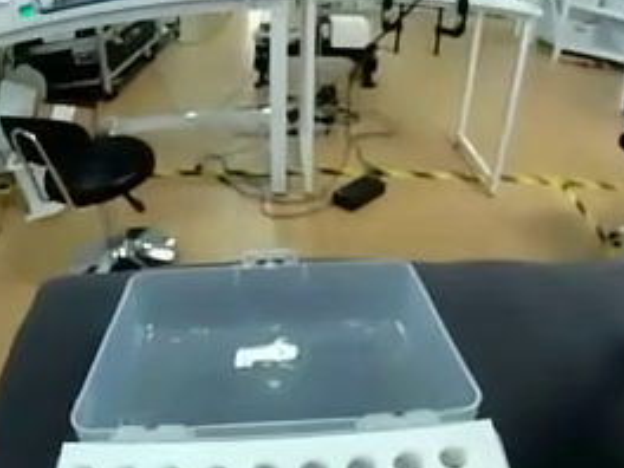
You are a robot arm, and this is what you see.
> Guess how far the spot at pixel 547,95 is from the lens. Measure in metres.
2.944
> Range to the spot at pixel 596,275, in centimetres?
29.5
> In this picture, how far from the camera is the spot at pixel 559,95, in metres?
2.978
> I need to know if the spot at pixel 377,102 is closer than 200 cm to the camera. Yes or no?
No.
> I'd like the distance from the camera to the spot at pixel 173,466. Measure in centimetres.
12.2
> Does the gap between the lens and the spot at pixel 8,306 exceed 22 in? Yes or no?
Yes.
